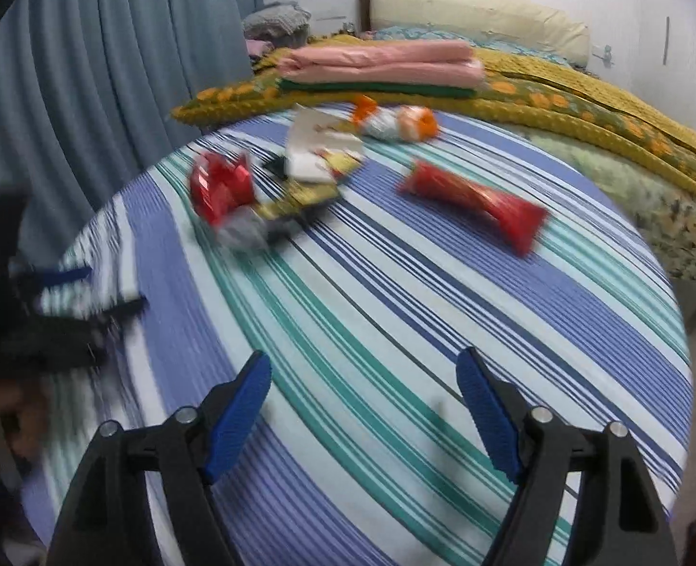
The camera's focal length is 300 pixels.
Please determine how far apart the spot at pixel (224, 310) and the pink folded blanket at (379, 58) are. Give it in millimetres. Format: JSON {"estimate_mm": 432}
From this vantage point, how far off is the pink folded blanket at (379, 58) (millimetres)? Format: JSON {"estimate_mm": 365}
From the camera's point of view, is the spot at pixel (580, 131) or the torn white packet at (319, 149) farther away? Format: JSON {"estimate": "spot at pixel (580, 131)"}
Okay, the slimmer red tube at (477, 202) versus the orange-and-white wrapper at (400, 122): which one's closer to the camera? Format: JSON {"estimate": "slimmer red tube"}
Tell me the distance between the orange-and-white wrapper at (400, 122) and the torn white packet at (319, 149). Give it in millimetres. Format: JSON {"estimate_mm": 106}
depth of the spot at pixel (597, 189)
Give it in millimetres. Format: JSON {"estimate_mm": 246}
I'd like the distance from the camera to the spot at pixel (503, 429). Give it in millimetres. Format: JSON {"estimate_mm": 70}
Say the depth of the spot at pixel (354, 117). Give it in millimetres. Format: JSON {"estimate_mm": 325}
